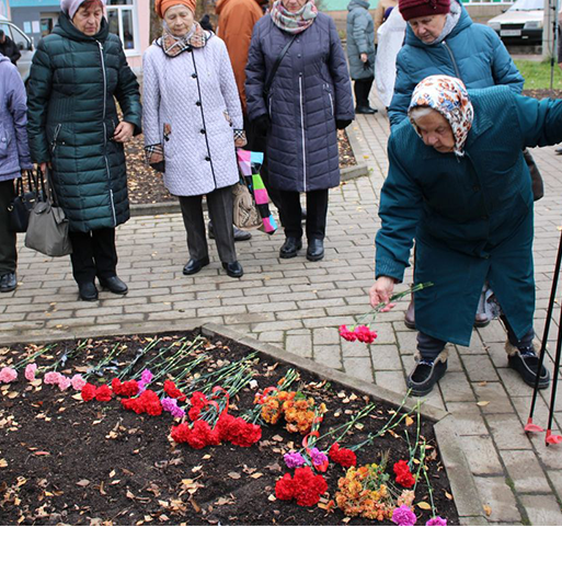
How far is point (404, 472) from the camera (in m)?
3.324
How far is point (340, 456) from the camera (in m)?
3.488
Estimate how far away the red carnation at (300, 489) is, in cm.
325.0
